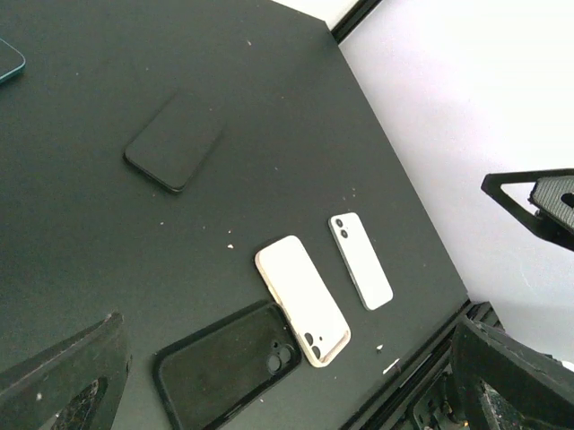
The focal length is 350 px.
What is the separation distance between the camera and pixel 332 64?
2.482ft

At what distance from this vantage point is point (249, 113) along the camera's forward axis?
513 millimetres

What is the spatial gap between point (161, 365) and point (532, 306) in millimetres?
718

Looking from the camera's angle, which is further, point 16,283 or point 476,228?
point 476,228

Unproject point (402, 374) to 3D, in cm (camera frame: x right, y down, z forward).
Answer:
(16.0, 22.0, 48.9)

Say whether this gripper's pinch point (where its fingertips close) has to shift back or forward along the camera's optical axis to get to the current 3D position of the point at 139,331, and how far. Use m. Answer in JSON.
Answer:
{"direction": "forward", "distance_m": 0.206}

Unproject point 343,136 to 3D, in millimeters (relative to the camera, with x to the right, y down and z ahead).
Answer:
(105, -152, 659)

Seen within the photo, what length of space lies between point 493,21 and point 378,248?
19.80 inches

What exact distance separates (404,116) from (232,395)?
712 mm

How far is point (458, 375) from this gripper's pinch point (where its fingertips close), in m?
0.045

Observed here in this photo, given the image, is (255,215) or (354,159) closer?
(255,215)

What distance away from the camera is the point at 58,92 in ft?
1.126

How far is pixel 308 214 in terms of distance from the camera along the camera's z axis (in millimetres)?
504

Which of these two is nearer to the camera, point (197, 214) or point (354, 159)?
point (197, 214)

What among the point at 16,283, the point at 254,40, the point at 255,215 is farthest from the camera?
the point at 254,40

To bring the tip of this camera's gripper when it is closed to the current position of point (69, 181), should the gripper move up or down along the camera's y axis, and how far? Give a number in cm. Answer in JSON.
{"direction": "up", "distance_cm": 6.6}

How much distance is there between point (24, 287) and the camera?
26.4 centimetres

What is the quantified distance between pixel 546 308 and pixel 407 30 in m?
0.651

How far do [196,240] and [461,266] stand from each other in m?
0.632

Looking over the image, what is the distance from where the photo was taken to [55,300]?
0.893 feet

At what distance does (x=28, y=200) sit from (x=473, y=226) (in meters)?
0.765

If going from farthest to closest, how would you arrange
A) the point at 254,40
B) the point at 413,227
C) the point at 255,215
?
the point at 413,227 → the point at 254,40 → the point at 255,215

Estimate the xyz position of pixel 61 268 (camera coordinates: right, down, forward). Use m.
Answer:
(-0.184, 0.041, 0.284)

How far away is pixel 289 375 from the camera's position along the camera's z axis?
375 millimetres

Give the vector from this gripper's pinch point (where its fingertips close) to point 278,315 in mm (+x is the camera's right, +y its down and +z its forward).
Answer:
(-11, 77, 302)

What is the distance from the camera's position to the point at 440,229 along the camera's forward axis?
0.796m

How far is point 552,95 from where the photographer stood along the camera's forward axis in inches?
24.58
